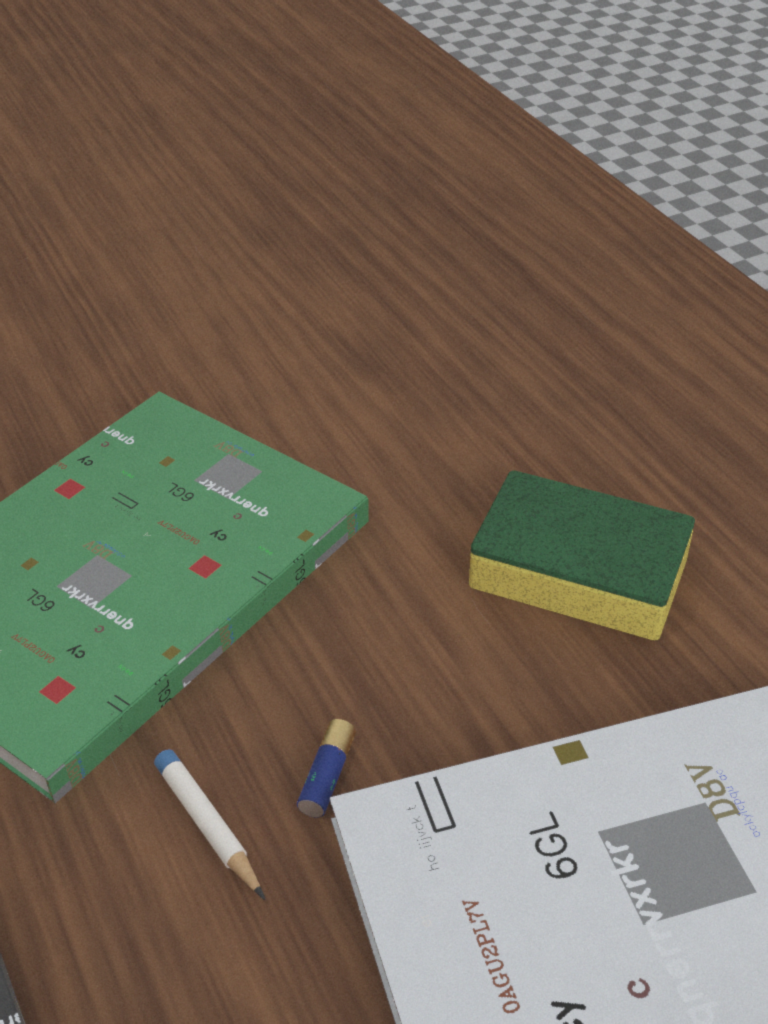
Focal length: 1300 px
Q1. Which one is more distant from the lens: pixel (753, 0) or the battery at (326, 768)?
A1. pixel (753, 0)

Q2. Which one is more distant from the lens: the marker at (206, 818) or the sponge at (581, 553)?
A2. the sponge

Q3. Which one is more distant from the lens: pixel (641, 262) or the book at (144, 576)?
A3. pixel (641, 262)

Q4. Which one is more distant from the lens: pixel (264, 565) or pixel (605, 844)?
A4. pixel (264, 565)

